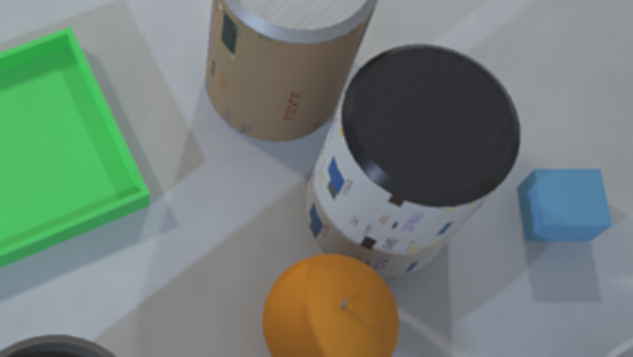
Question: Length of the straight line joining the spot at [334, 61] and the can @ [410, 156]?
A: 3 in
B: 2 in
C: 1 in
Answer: A

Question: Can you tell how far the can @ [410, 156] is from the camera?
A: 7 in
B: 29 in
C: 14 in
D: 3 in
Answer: C

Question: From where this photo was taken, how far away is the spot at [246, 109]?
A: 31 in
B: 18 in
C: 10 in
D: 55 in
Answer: B

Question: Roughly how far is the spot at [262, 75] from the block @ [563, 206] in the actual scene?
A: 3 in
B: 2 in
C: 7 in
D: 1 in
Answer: C

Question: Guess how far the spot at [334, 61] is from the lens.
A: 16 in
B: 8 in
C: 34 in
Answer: A

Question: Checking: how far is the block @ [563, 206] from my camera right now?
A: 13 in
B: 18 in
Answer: B

